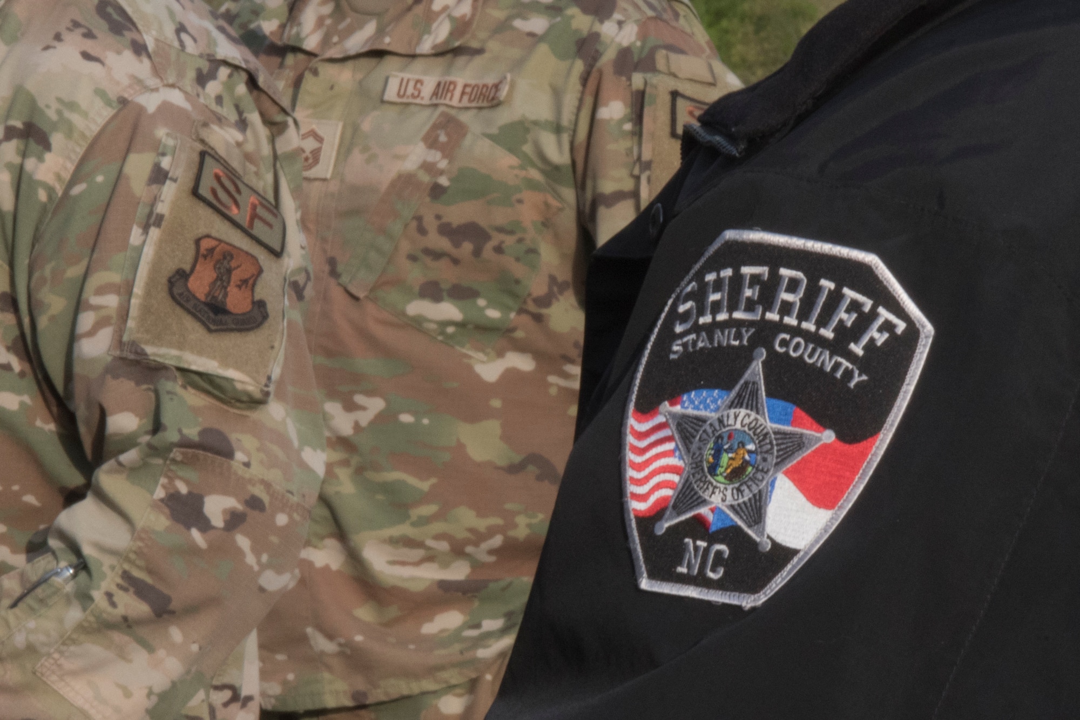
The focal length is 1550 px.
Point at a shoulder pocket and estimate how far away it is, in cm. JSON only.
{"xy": [209, 274], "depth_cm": 82.0}
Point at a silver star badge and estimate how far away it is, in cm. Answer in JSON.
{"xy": [734, 455], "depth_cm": 46.4}
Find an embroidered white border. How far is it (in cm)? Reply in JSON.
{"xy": [870, 460], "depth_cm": 44.4}
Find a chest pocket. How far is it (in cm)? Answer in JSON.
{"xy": [452, 236], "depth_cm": 111.3}
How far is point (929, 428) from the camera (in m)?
0.44
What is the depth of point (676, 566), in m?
0.47
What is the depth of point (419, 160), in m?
1.11
